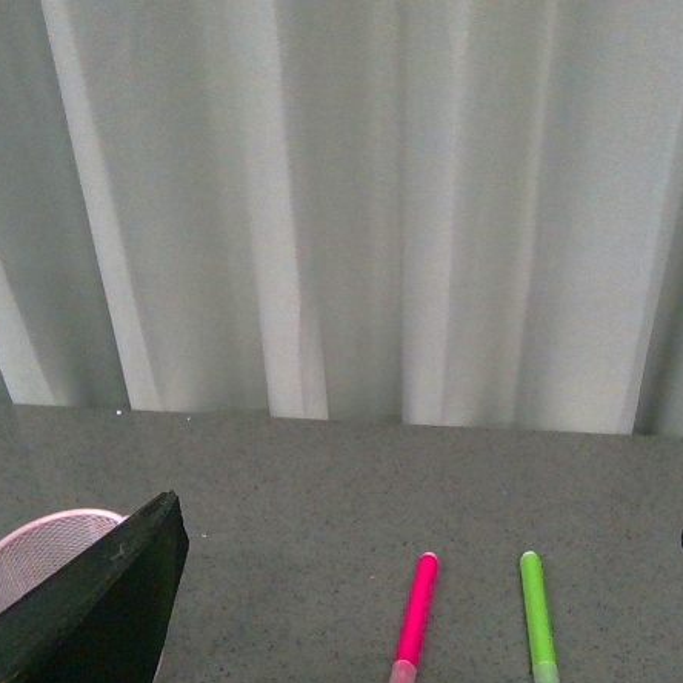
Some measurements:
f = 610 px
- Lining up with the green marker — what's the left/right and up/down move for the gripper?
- right: 10.0 centimetres, down: 27.8 centimetres
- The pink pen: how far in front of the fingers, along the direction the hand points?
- ~18.9 centimetres
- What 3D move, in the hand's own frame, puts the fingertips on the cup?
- left: 21.2 centimetres, down: 20.3 centimetres, forward: 18.1 centimetres
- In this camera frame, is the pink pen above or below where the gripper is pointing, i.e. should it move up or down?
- down
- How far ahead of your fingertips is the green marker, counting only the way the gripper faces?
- ~18.6 centimetres
